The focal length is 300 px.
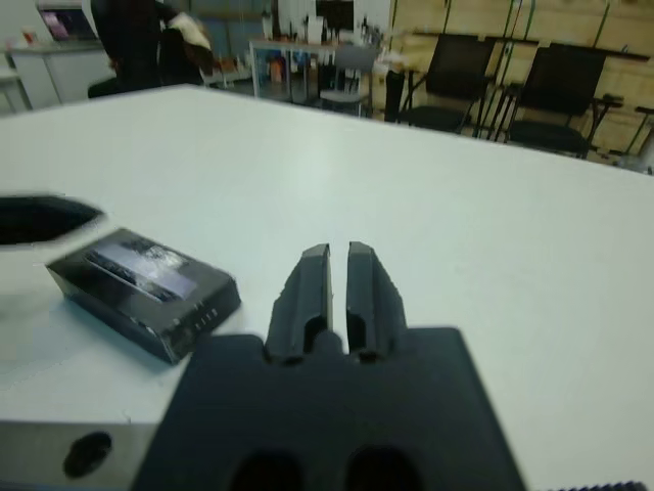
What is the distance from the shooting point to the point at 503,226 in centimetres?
30.6

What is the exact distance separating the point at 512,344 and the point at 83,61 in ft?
9.187

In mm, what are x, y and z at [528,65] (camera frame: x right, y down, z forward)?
(1265, -1298, 1978)

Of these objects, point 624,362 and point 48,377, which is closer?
point 48,377

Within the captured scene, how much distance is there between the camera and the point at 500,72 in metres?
2.095

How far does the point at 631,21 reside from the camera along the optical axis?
1601 mm

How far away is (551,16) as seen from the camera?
5.929ft

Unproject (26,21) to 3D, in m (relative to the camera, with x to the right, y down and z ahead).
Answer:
(-2.013, -1.555, 1.795)

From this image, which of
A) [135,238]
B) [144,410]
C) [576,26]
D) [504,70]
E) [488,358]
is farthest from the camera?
[504,70]

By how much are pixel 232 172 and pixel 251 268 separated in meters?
0.201

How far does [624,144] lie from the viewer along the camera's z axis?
1867 mm

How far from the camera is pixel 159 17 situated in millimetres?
1617

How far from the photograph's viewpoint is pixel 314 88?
3517 millimetres

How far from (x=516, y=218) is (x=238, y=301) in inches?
11.46

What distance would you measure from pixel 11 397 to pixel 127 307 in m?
0.069

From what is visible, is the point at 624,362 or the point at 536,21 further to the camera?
the point at 536,21

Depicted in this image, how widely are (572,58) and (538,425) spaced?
235.0 centimetres

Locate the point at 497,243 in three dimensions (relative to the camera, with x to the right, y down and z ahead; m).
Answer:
(0.147, -0.017, 0.280)

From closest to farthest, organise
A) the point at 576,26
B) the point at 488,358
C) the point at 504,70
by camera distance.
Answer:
1. the point at 488,358
2. the point at 576,26
3. the point at 504,70

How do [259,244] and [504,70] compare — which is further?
[504,70]

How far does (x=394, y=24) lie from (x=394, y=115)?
0.894 metres

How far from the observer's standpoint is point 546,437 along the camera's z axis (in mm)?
146

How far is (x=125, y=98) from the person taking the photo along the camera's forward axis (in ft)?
2.295
